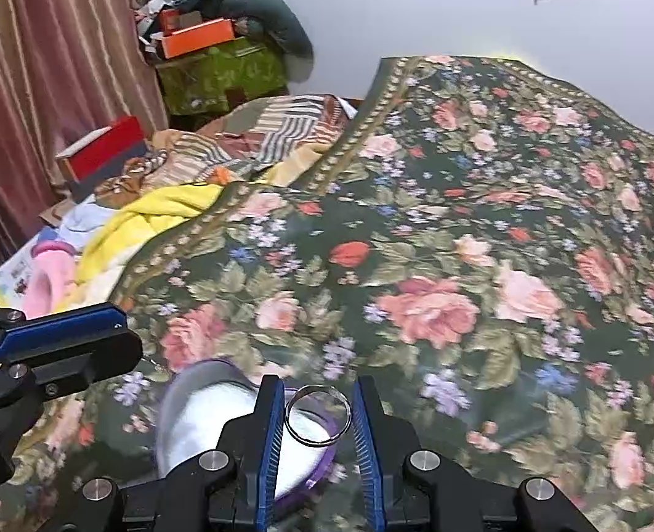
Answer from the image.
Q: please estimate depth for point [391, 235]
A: Approx. 30.6 cm
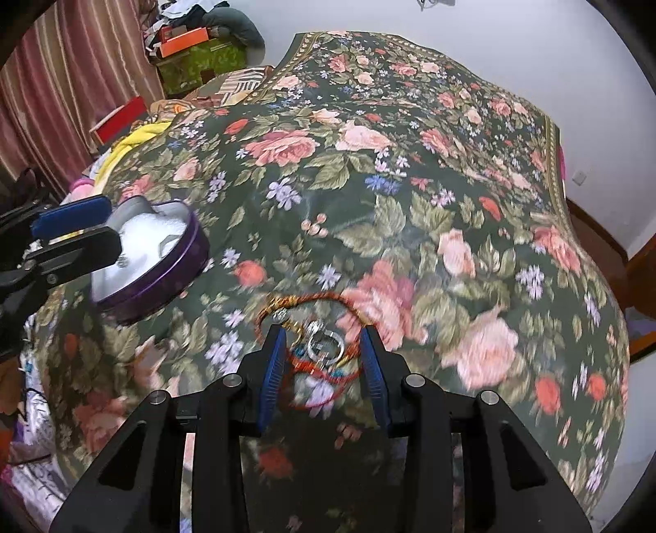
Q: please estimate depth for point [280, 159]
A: Approx. 19.0 cm
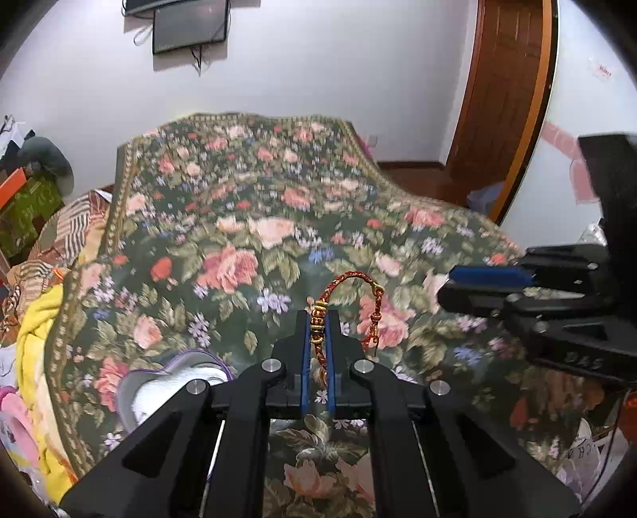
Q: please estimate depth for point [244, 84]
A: Approx. 108.8 cm
